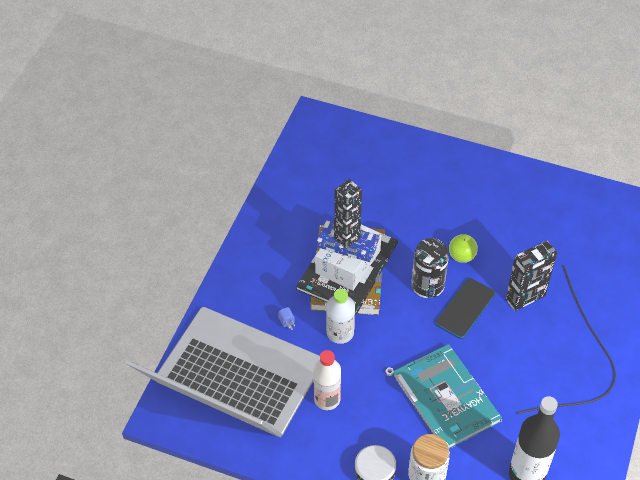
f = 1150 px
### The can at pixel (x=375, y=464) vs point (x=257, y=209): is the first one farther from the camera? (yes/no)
no

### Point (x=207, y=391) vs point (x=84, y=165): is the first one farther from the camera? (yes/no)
no

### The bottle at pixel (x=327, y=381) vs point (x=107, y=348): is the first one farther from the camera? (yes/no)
no

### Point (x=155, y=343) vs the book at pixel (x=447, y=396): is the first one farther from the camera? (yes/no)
yes

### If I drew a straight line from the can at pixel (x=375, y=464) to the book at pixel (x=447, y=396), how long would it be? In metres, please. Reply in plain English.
About 0.23 m, straight-line.

